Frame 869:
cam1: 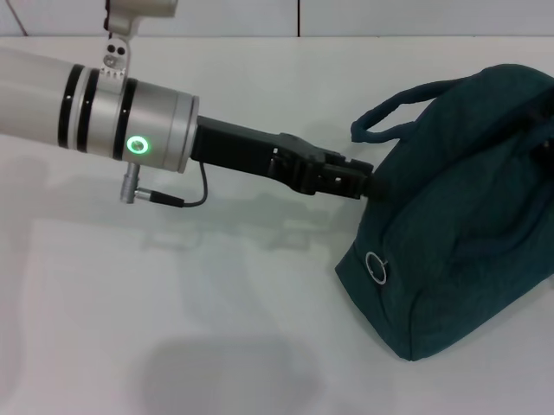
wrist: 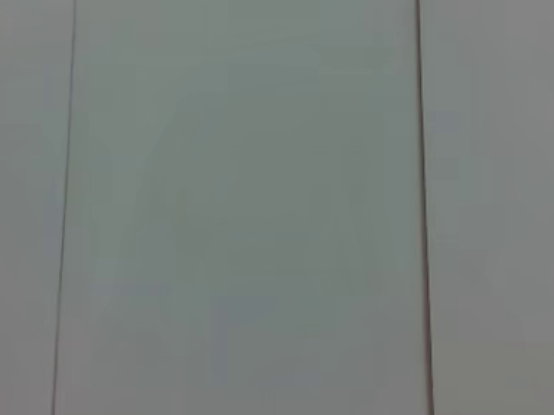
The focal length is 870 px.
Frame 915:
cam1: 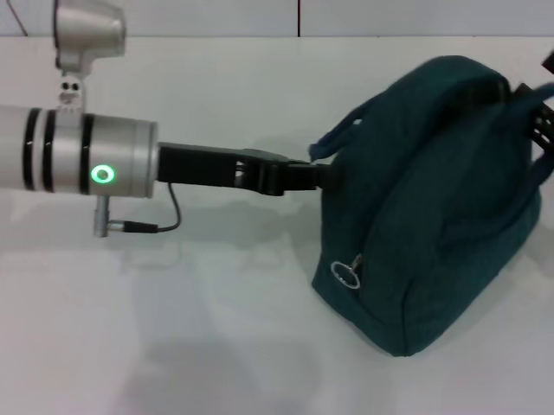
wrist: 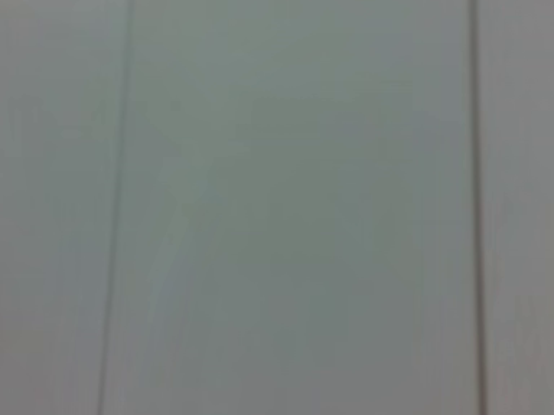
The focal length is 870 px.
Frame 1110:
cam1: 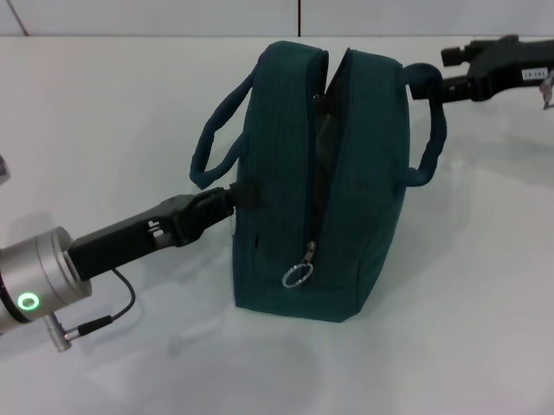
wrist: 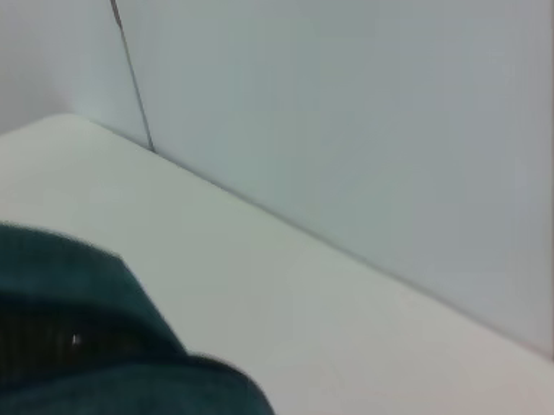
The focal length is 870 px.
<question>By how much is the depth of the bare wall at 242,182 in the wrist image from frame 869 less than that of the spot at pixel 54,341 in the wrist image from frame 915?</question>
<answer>162 millimetres</answer>
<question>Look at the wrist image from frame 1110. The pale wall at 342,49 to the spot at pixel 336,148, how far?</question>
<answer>64 millimetres</answer>
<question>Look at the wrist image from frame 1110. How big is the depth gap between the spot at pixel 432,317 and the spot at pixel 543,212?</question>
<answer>96 millimetres</answer>
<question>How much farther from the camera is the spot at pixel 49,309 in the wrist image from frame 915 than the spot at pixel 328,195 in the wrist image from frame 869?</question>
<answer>220 millimetres</answer>
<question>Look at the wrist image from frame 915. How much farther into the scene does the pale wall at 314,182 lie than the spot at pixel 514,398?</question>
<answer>119 millimetres</answer>
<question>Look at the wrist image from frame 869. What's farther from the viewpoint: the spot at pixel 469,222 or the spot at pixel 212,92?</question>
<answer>The spot at pixel 212,92</answer>
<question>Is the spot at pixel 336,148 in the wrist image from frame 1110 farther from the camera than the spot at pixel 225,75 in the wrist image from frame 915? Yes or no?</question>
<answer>No</answer>
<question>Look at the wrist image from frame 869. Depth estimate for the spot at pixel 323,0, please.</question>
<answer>605 millimetres</answer>
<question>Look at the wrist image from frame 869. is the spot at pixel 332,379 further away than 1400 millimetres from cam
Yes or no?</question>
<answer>No</answer>
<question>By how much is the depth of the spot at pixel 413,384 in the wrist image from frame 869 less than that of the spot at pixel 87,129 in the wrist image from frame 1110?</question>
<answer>235 millimetres</answer>
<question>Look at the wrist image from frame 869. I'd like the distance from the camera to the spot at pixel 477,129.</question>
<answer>524 millimetres</answer>
